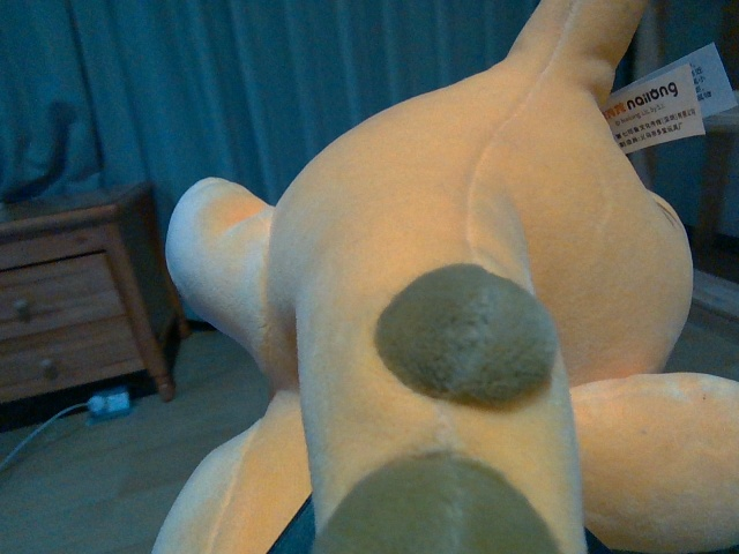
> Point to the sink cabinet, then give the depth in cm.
No sink cabinet in view
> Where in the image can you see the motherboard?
Not in view
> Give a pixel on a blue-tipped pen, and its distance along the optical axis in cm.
Not in the image
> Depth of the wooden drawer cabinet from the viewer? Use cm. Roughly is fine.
Around 101 centimeters
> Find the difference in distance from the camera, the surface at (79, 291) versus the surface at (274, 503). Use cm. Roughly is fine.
Around 91 centimeters
